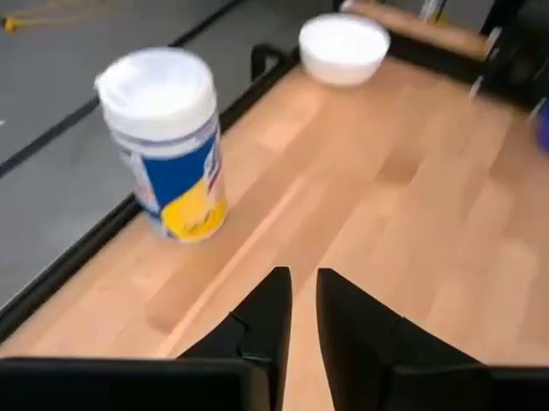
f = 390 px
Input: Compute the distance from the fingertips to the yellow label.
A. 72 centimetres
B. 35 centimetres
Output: B
